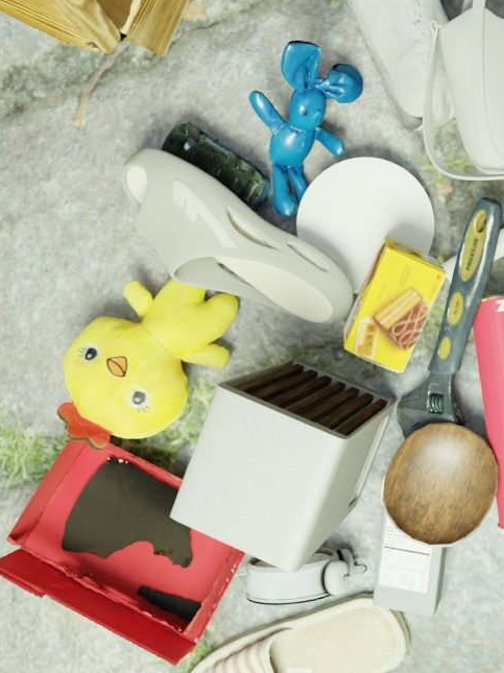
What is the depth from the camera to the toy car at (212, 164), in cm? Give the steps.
Edges: (169, 132), (267, 197)
True span parallel to the image plane ≈ 11.9 cm
Span in pixels = sqrt((267 - 169)^2 + (197 - 132)^2) = 118 px
Focal length ≈ 960 px
Depth = focal length * true span / span in pixels = 960 * 11.9 / 118 = 96.8 cm
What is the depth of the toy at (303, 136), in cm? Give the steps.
Edges: (362, 78), (272, 199)
True span parallel to the image plane ≈ 14.7 cm
Span in pixels = sqrt((362 - 272)^2 + (199 - 78)^2) = 151 px
Depth = focal length * true span / span in pixels = 960 * 14.7 / 151 = 93.5 cm
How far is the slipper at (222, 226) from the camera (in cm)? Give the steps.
Edges: (124, 170), (343, 319)
True span parallel to the image plane ≈ 25.7 cm
Span in pixels = sqrt((343 - 124)^2 + (319 - 170)^2) = 265 px
Depth = focal length * true span / span in pixels = 960 * 25.7 / 265 = 93.1 cm
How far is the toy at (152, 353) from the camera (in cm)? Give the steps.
Edges: (205, 289), (72, 439)
True span parallel to the image plane ≈ 20.2 cm
Span in pixels = sqrt((205 - 72)^2 + (439 - 289)^2) = 200 px
Depth = focal length * true span / span in pixels = 960 * 20.2 / 200 = 97.0 cm
